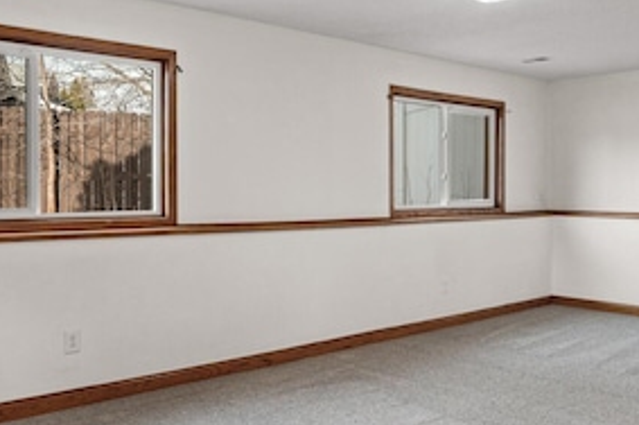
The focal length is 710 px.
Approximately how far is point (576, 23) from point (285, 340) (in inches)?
114

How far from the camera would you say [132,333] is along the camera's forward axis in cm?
412

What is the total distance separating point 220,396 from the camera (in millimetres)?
4060

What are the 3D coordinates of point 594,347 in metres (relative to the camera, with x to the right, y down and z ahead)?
(2.01, 0.98, 5.13)

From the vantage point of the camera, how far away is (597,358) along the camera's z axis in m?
4.80

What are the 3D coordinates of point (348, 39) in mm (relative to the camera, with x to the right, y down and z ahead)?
(226, -1303, 5308)

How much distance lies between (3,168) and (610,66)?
5029 mm

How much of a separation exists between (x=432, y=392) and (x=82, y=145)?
8.03 feet

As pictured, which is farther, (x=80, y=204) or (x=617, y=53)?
(x=617, y=53)

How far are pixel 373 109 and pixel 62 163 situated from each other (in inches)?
96.3

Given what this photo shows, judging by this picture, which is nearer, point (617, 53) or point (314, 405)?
point (314, 405)

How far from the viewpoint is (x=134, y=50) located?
418cm

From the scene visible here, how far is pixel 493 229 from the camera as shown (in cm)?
634

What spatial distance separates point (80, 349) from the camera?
12.9 ft

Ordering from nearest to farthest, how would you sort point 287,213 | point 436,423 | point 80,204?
point 436,423 < point 80,204 < point 287,213

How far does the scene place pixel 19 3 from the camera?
375 centimetres

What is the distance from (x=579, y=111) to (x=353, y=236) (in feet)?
10.1

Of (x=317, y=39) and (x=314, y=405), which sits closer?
(x=314, y=405)

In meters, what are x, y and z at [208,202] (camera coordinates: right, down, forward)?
(-0.69, -0.07, 4.54)

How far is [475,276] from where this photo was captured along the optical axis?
619 centimetres

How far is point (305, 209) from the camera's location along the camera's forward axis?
200 inches

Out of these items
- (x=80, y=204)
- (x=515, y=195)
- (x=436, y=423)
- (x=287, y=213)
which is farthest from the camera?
(x=515, y=195)

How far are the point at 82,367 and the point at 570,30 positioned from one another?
12.5 ft
